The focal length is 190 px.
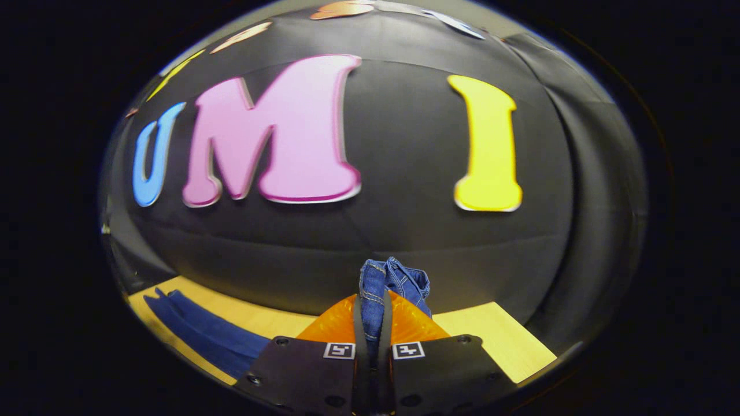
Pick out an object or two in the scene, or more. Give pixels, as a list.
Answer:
- bunched waist fabric [392,280]

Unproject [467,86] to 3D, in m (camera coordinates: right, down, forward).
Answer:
(0.205, -0.304, 0.261)

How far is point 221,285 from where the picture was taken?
0.433 m

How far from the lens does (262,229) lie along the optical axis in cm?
36.2

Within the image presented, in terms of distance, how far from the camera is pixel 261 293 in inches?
17.47

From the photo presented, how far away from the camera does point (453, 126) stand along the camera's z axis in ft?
0.969

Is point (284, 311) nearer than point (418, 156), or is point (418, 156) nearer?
point (418, 156)

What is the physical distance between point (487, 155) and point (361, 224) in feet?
1.022

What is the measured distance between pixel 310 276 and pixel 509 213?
20.92 inches

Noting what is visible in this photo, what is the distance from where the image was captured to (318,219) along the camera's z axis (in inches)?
13.90

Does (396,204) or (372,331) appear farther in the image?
(396,204)

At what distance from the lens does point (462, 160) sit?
0.318m

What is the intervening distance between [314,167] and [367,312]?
11.51 inches

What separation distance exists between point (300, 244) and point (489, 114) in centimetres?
53.3

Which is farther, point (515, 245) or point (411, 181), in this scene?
point (515, 245)

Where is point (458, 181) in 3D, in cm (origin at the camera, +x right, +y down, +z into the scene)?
(17.3, -7.1, 33.1)

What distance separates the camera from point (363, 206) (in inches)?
13.50

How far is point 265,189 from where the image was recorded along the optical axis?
0.328m
